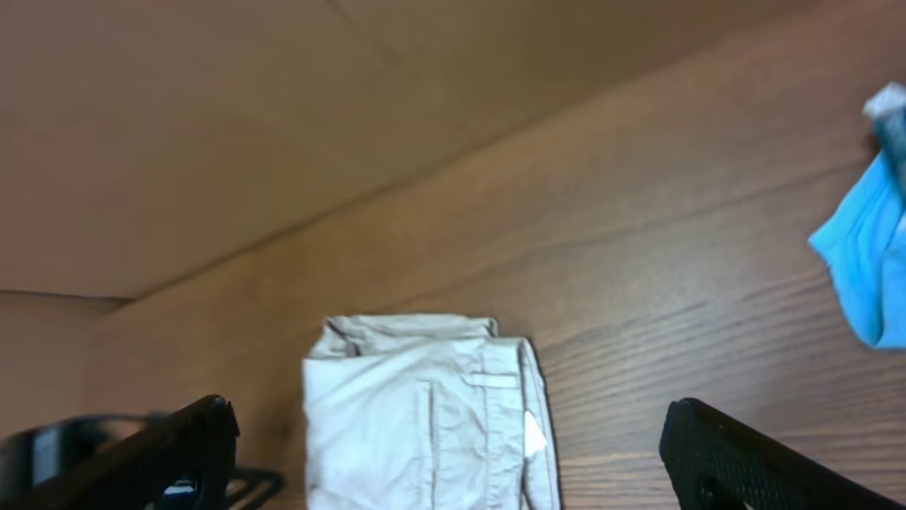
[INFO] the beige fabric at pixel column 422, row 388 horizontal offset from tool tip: left 3.1 cm
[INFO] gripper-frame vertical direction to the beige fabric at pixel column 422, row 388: down
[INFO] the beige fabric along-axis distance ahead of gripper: 33.0 cm
